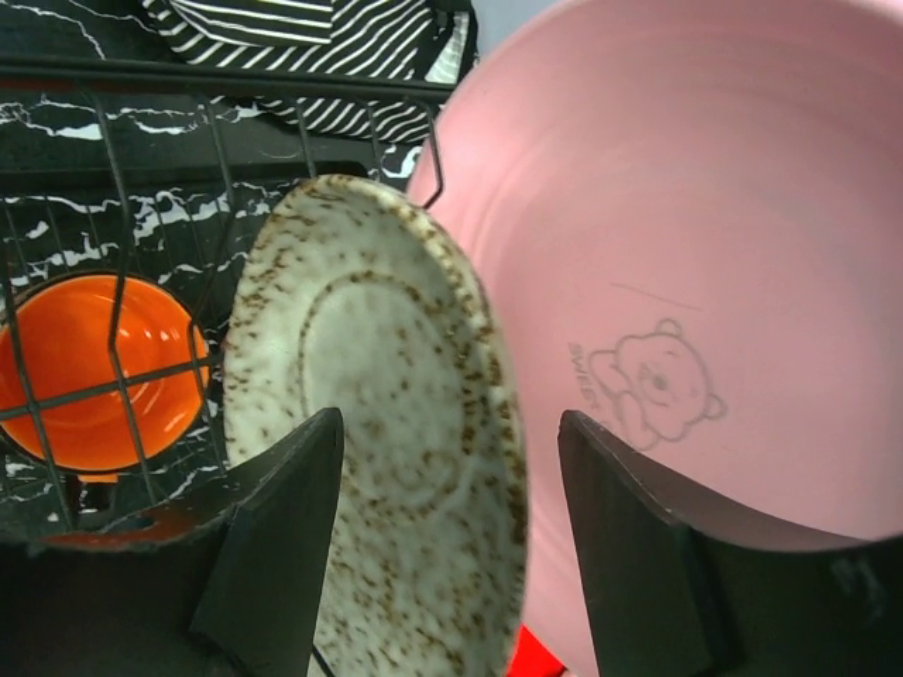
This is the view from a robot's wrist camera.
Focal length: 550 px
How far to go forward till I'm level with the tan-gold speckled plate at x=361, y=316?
1.8 cm more.
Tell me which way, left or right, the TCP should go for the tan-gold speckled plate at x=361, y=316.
left
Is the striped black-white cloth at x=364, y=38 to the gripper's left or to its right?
That's left.
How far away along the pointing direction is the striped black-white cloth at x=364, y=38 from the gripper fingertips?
35.1 cm forward.
